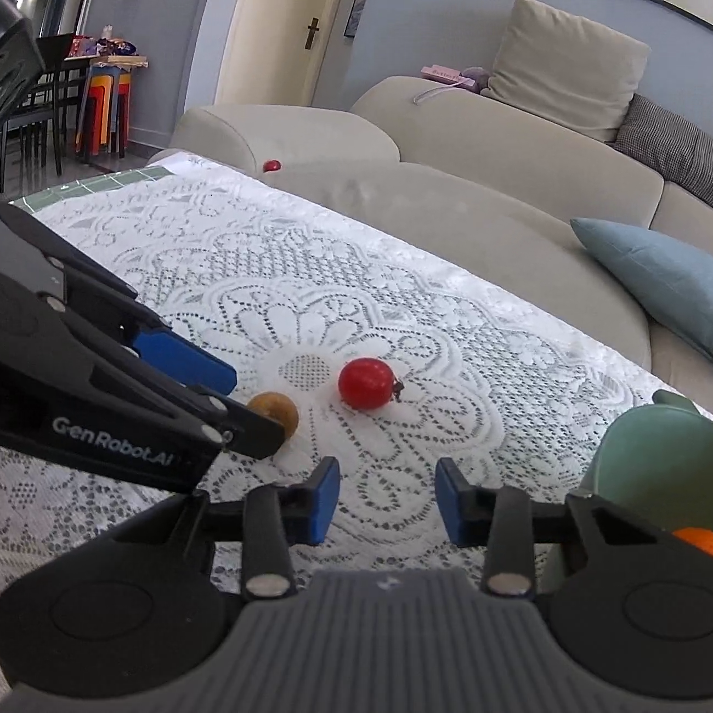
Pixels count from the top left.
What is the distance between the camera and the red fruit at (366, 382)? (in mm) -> 232
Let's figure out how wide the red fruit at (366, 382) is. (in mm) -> 33
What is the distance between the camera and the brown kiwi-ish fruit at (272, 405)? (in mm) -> 188
